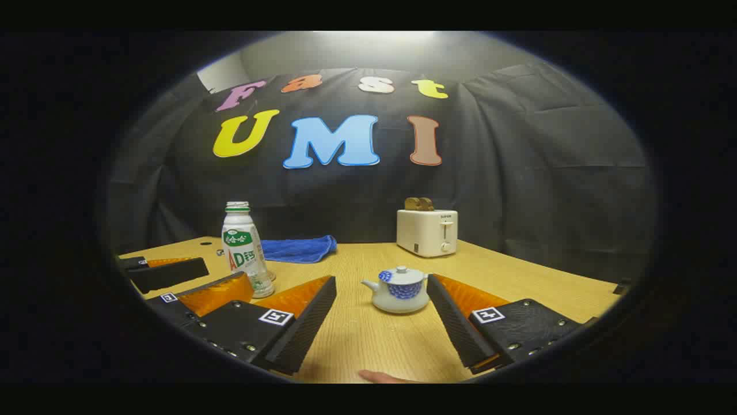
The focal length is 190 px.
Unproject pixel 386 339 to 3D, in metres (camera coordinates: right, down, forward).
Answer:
(0.021, 0.179, 0.176)

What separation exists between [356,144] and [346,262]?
449mm

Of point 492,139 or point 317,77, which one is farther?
point 317,77

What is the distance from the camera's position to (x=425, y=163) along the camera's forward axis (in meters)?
0.618

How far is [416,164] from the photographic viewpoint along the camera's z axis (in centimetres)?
61.9

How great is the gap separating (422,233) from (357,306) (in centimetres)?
30.8

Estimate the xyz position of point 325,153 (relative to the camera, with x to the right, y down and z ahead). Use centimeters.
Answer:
(-16.2, -24.3, 62.2)

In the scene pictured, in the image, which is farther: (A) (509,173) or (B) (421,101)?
(B) (421,101)

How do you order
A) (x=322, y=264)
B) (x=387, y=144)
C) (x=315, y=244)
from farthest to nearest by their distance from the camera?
(x=387, y=144)
(x=315, y=244)
(x=322, y=264)

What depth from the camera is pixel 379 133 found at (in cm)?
62.5

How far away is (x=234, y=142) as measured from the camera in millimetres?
640

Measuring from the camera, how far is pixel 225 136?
2.044 ft

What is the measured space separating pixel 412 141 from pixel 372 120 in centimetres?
17.9

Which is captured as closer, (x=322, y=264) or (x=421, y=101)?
(x=322, y=264)

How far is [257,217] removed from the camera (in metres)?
0.649

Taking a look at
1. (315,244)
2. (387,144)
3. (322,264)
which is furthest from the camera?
(387,144)

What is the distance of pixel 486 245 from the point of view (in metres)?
0.576

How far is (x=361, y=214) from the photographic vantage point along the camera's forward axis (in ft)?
2.065

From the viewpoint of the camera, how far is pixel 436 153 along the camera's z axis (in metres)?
0.620

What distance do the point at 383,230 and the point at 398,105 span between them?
0.578m

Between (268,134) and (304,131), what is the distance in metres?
0.190

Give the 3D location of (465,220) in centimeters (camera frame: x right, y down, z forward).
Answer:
(35.2, 3.5, 61.0)

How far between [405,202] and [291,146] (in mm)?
506
